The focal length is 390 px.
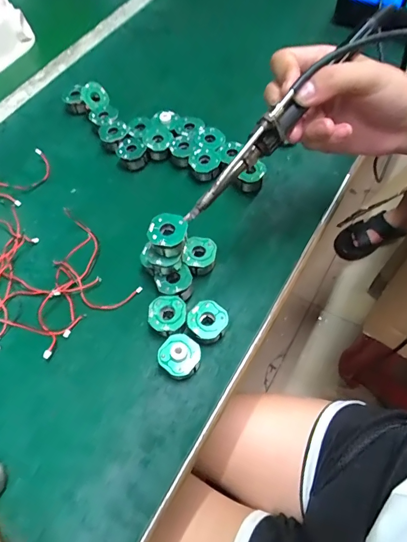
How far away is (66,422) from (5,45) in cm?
55.6

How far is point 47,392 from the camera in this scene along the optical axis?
12.04 inches

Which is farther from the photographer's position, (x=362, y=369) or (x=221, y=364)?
(x=362, y=369)

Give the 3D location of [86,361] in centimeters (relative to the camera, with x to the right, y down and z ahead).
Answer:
(-9.6, 7.4, 31.8)

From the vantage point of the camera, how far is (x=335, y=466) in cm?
43.1

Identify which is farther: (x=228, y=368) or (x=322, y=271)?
(x=322, y=271)

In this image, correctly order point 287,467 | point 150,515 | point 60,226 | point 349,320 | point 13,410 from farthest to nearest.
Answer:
point 349,320 → point 287,467 → point 60,226 → point 13,410 → point 150,515

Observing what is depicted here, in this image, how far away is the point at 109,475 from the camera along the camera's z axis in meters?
0.277

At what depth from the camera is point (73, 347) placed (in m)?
0.324

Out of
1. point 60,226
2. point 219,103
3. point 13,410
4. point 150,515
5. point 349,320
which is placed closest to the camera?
point 150,515

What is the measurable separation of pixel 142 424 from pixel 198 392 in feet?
0.158

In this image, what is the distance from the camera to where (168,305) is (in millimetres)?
320

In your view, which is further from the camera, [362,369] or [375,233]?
[375,233]

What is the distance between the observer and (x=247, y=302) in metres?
0.338

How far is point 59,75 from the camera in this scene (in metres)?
0.542

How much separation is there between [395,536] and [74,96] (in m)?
0.556

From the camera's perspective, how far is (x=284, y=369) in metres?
1.075

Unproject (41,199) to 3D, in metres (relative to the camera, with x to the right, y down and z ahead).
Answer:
(-0.176, -0.078, 0.418)

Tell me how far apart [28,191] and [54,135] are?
0.104 meters

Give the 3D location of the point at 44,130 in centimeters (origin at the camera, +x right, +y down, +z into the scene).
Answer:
(-20.1, -17.7, 48.5)

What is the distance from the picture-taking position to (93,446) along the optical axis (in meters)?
0.286

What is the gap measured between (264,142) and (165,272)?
136 millimetres

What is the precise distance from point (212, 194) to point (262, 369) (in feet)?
3.015
